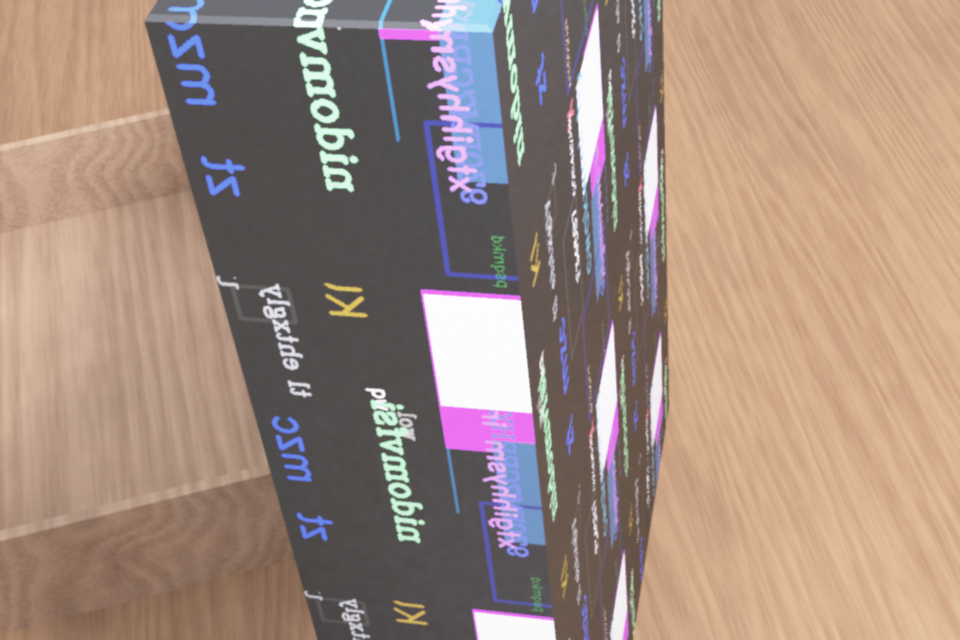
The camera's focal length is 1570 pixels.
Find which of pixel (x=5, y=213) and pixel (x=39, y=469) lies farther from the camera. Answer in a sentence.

The more distant is pixel (x=5, y=213).

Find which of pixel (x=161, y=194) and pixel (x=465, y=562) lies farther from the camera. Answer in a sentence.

The more distant is pixel (x=161, y=194).

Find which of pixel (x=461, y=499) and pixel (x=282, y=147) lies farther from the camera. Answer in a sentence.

The more distant is pixel (x=461, y=499).

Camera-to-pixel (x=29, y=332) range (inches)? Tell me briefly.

Close to 23.9in.

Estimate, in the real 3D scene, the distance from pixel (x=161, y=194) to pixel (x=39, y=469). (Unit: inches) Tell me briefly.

approx 6.0in

